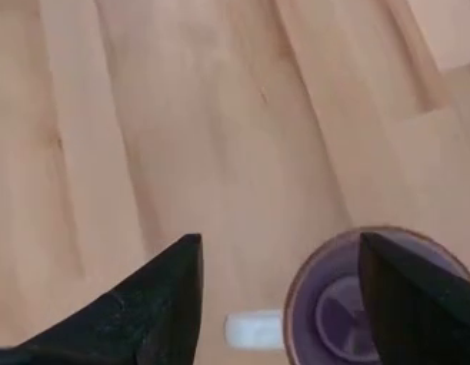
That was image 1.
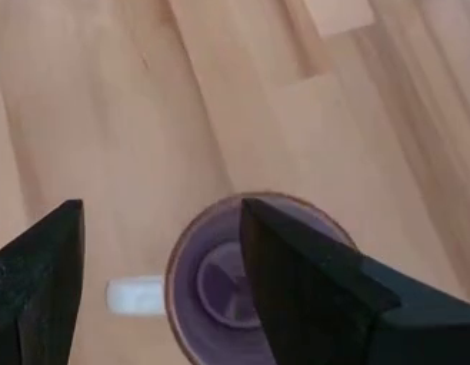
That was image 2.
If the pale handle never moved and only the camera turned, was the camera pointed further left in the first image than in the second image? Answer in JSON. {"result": "yes"}
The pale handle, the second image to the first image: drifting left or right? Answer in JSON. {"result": "right"}
